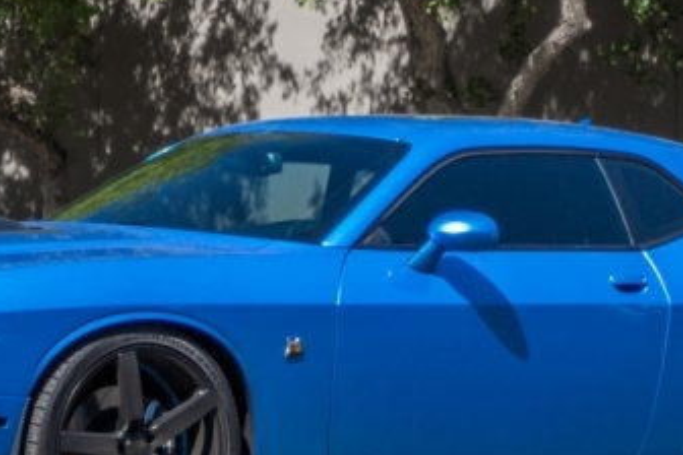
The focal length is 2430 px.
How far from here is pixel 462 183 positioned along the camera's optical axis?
8.07 meters

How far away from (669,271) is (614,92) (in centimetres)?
1017

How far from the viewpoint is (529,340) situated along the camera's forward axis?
7.85 meters

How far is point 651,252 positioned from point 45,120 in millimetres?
11948

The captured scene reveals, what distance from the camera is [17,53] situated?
20855 millimetres

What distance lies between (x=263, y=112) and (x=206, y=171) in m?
11.7

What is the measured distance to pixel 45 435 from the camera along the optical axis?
693cm

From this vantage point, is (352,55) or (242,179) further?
(352,55)

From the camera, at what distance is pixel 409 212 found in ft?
25.8

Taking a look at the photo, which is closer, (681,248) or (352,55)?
(681,248)

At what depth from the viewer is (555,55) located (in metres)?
16.5

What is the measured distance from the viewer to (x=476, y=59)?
61.6 ft

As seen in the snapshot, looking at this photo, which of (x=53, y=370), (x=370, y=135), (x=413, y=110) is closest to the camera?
(x=53, y=370)

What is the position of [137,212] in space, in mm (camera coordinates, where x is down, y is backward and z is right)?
(-52, -8215, -691)

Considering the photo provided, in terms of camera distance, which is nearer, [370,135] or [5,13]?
[370,135]

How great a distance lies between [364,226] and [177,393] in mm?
872

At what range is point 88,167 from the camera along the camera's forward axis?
21.1 metres

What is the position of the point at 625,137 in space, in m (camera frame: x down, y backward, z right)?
(-0.32, -8.72, 1.01)

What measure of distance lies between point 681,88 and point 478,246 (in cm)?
1064

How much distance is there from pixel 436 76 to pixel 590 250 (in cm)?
918

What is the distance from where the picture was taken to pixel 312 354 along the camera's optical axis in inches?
293

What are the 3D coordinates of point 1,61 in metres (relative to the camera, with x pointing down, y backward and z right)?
(-1.46, -21.32, -2.99)

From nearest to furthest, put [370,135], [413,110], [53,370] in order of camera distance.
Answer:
1. [53,370]
2. [370,135]
3. [413,110]
